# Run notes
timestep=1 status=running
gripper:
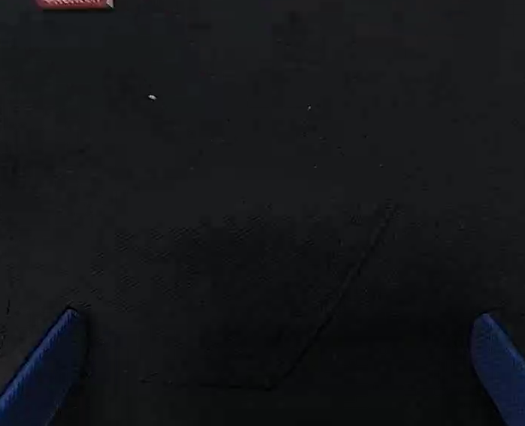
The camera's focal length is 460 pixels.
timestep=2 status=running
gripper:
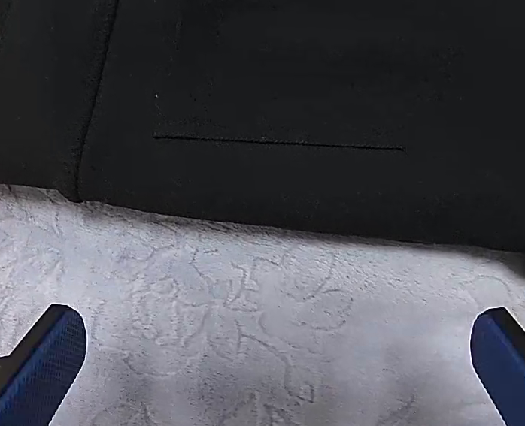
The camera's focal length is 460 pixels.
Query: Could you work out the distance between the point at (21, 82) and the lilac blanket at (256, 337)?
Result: 14.1 centimetres
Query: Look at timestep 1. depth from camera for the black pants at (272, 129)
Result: 10.8 centimetres
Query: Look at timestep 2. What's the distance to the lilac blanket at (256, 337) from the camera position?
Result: 18.4 centimetres
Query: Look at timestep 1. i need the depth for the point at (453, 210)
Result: 10.3 centimetres
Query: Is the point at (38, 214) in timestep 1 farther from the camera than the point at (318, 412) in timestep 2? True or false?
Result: false
